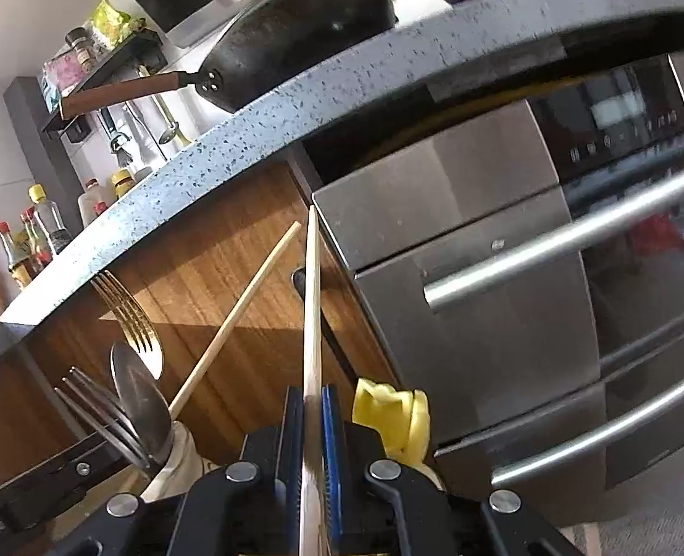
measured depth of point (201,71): 0.45 m
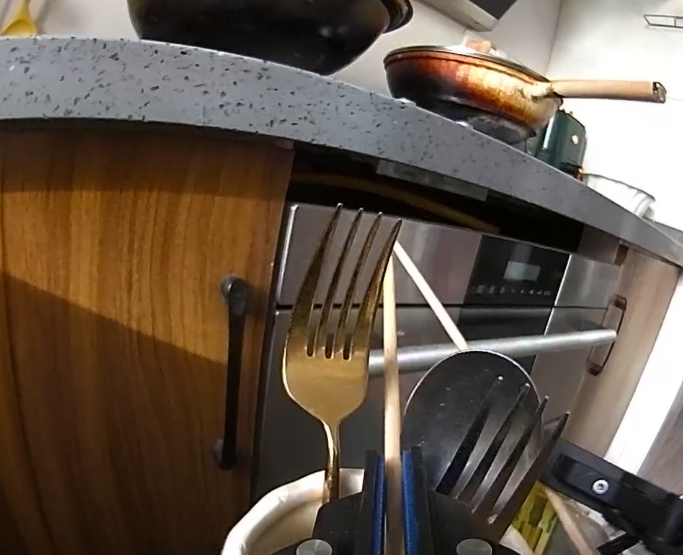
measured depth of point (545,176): 0.39 m
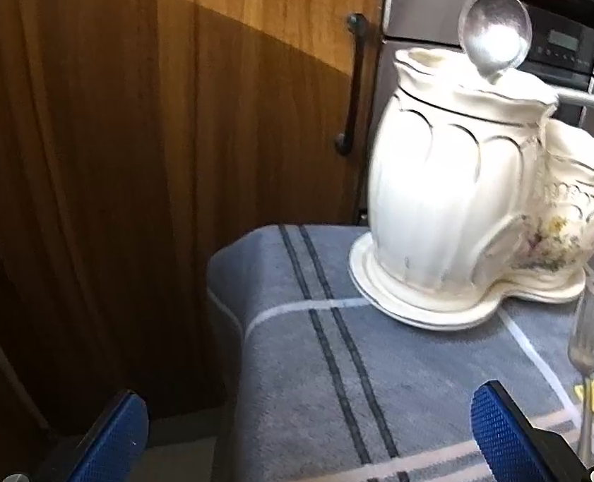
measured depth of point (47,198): 0.37 m
